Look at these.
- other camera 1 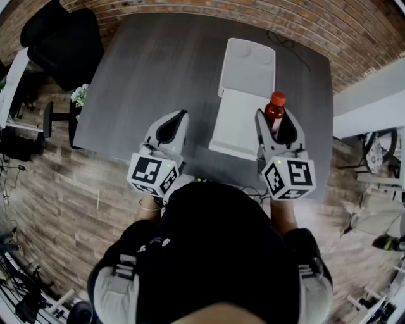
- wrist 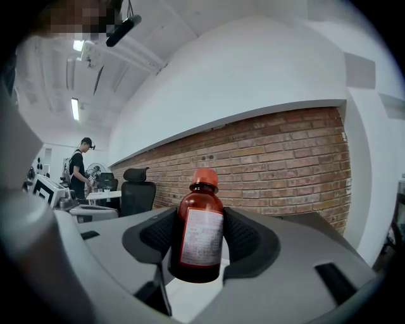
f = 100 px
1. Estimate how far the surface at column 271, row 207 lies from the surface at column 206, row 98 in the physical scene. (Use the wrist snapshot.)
36.5 in
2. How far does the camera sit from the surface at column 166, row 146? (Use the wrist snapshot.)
43.5 in
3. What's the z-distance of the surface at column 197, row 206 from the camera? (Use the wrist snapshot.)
3.1 in
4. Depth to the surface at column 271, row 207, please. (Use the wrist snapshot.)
20.2 in
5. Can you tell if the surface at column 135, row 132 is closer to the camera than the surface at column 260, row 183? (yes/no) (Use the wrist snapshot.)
no
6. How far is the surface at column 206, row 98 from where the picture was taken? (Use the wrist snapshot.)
26.7 in
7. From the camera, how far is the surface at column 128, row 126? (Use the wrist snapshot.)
66.8 in
